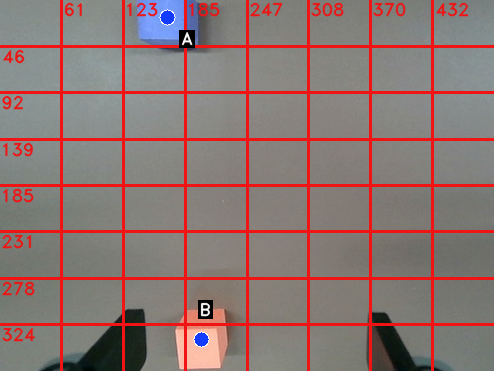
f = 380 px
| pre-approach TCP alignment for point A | left: 129 millimetres, then up: 223 millimetres |
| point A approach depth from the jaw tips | 322 millimetres |
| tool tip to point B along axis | 356 millimetres |
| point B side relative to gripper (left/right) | left |
